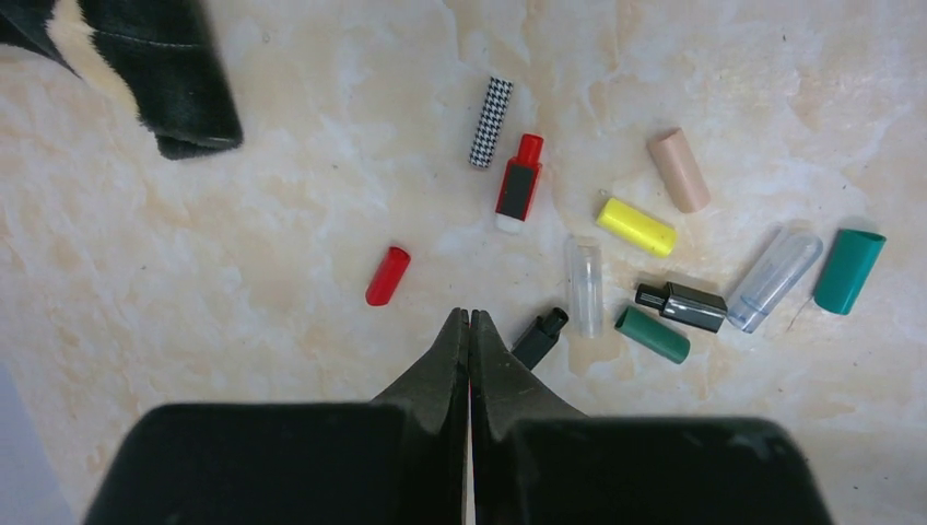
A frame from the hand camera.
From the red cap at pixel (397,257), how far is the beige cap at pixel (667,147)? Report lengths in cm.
12.7
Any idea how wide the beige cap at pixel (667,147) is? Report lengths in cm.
1.2
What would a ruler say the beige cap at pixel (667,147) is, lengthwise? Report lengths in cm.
3.2
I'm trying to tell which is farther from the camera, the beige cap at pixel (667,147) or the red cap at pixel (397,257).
red cap
